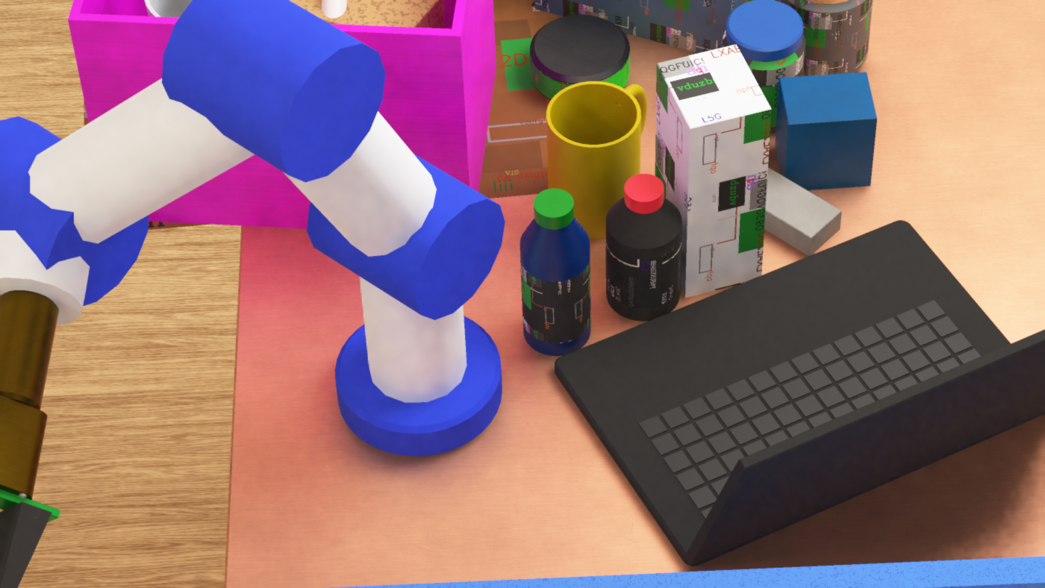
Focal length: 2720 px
Need depth of the mug at pixel (595, 146) from the camera. (Unit: m) No need to be exact.
Approximately 2.1 meters.
How far would I have to move to get from the box at pixel (714, 165) to the mug at pixel (595, 146) in a straight line, in m? No need to be exact.
Around 0.1 meters, point to point.
Estimate the distance that separates the bottle at pixel (643, 251) and the point at (248, 526). (Unit: m) No need to be exact.
About 0.4 meters apart.
Depth to the bottle at pixel (643, 251), please. (Unit: m) No need to be exact.
Maybe 2.1 meters.
What depth would a depth sensor at the camera report for the point at (548, 475), in m? No need to be exact.
2.0 meters from the camera.
Distance from the point at (919, 434) to the point at (548, 475), in m? No need to be exact.
About 0.3 meters.
Hey, which is nearer the camera, the point at (225, 366) or the point at (919, 434)?
That would be the point at (919, 434).
